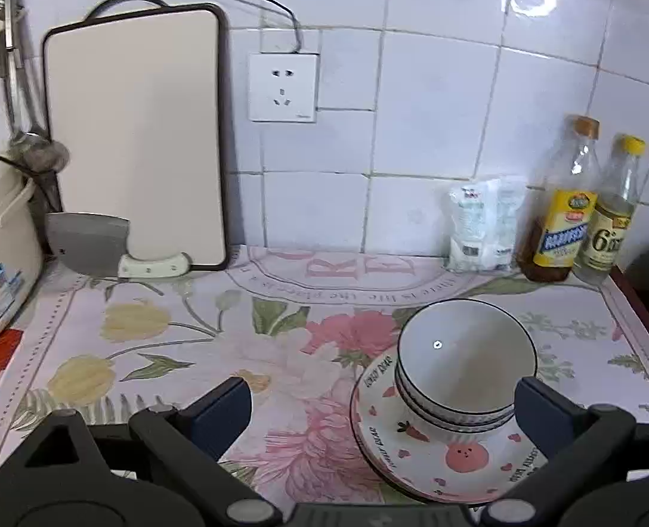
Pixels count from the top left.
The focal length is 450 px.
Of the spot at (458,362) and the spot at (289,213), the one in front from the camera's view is the spot at (458,362).
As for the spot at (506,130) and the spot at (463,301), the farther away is the spot at (506,130).
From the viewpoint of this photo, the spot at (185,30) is 0.48 meters away.
